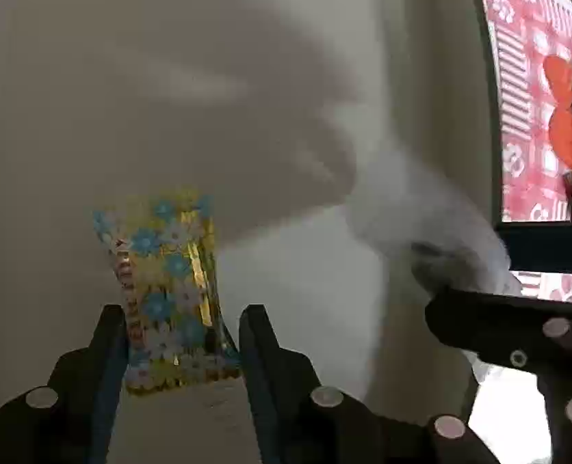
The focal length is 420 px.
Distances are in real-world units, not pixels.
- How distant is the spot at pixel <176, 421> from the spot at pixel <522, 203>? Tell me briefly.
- Just about 0.212 m.
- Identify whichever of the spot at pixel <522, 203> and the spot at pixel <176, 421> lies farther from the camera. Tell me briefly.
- That would be the spot at pixel <522, 203>.
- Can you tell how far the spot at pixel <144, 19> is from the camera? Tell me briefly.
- It's roughly 0.149 m from the lens.
